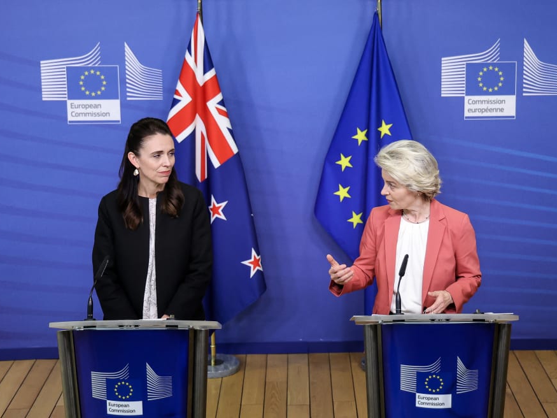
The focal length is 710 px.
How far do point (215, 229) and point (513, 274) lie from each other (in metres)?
1.94

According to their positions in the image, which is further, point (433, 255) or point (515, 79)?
point (515, 79)

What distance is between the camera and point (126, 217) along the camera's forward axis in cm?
300

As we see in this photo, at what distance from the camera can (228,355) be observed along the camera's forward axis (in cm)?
454

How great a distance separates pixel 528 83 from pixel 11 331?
3627mm

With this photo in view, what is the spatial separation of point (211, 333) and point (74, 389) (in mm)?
2076

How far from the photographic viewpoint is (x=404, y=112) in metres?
4.11

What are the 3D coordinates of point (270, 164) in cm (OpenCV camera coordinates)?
(-5, -28, 445)

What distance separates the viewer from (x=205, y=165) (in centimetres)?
411

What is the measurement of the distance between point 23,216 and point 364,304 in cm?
220

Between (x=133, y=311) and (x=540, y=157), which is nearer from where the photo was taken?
(x=133, y=311)

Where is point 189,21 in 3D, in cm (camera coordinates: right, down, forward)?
(-54, -114, 429)

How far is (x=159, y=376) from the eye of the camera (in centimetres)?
224

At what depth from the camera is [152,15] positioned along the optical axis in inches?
169

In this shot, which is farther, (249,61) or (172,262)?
(249,61)

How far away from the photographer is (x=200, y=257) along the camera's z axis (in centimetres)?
311

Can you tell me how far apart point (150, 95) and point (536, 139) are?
94.7 inches

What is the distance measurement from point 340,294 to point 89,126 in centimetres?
219

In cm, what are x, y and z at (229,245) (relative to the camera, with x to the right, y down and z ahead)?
(-29, 21, 416)

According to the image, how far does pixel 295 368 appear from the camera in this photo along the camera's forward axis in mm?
4387

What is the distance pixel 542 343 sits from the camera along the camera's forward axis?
4.62 meters
